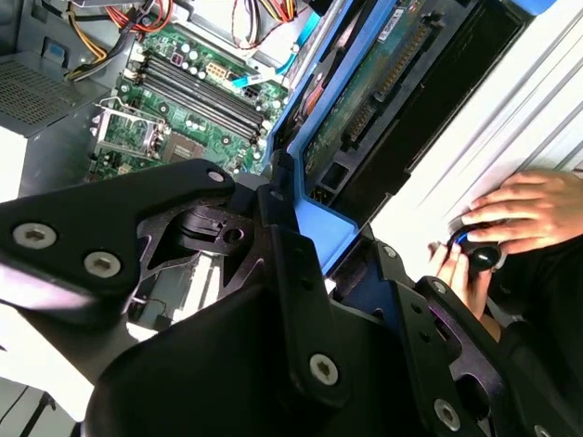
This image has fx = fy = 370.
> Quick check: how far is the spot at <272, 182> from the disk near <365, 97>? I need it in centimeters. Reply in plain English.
The spot at <272, 182> and the disk near <365, 97> sit about 4.5 cm from each other.
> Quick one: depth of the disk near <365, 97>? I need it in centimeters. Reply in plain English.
The depth of the disk near <365, 97> is 12.8 cm.
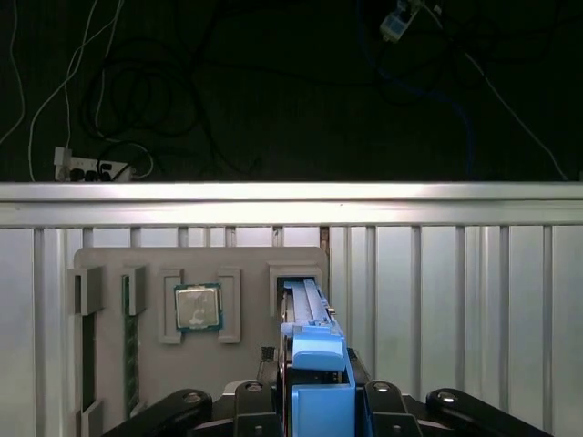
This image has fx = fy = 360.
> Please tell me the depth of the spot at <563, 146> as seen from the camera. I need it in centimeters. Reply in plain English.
The camera's distance to the spot at <563, 146> comes out to 117.6 cm.
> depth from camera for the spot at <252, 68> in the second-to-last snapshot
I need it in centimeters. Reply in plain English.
The spot at <252, 68> in the second-to-last snapshot has a depth from the camera of 38.2 cm.
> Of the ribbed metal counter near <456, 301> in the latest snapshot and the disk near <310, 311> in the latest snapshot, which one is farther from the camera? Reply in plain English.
Seen from the camera, of the disk near <310, 311> in the latest snapshot and the ribbed metal counter near <456, 301> in the latest snapshot the further one is the ribbed metal counter.
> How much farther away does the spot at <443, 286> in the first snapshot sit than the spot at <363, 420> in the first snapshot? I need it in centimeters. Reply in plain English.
The range offset of the spot at <443, 286> in the first snapshot beyond the spot at <363, 420> in the first snapshot is 5.8 cm.
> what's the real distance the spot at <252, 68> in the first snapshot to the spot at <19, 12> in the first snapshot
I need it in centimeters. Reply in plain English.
The estimated distance from the spot at <19, 12> in the first snapshot to the spot at <252, 68> in the first snapshot is 23.1 cm.
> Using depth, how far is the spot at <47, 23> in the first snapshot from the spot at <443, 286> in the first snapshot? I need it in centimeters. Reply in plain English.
The spot at <443, 286> in the first snapshot lies at a distance from the spot at <47, 23> in the first snapshot of about 43.5 cm.
